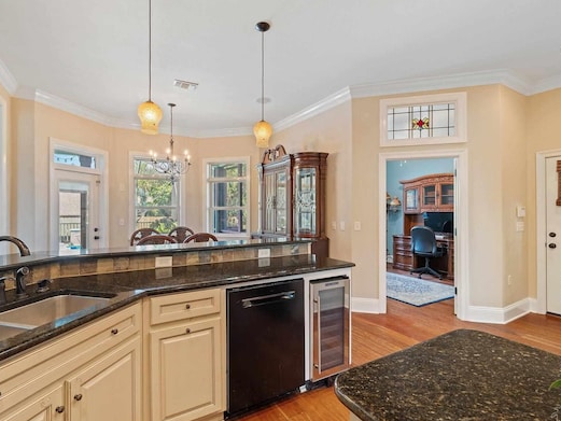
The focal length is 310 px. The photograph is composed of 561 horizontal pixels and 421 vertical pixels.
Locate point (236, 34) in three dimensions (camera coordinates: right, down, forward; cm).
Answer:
(-41, -162, 288)

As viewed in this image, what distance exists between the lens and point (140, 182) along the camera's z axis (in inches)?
228

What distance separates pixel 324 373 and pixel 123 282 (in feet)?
5.23

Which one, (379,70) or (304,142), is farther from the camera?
(304,142)

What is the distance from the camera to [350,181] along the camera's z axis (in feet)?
13.7

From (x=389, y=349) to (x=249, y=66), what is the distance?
330 cm

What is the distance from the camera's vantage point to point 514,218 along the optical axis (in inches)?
157

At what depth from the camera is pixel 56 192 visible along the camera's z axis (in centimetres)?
440

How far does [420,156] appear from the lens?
3953 millimetres

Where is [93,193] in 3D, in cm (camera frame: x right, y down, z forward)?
(-315, -29, 511)

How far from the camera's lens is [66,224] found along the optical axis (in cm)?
469

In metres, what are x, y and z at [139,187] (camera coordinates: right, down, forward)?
(-2.67, -0.42, 5.78)

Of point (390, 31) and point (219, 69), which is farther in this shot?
point (219, 69)

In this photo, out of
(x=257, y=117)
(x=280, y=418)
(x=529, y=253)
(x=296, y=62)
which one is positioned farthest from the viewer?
(x=257, y=117)

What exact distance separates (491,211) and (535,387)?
3434 millimetres

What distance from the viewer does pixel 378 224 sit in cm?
408

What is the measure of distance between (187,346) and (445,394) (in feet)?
4.61

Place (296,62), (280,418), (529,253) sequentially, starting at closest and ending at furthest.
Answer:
1. (280,418)
2. (296,62)
3. (529,253)

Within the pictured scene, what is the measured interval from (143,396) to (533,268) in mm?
4733

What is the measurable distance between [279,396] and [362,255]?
2.30 metres

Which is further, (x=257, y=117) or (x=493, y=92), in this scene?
(x=257, y=117)

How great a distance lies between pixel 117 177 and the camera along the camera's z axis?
547cm

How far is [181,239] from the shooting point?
4.48 m
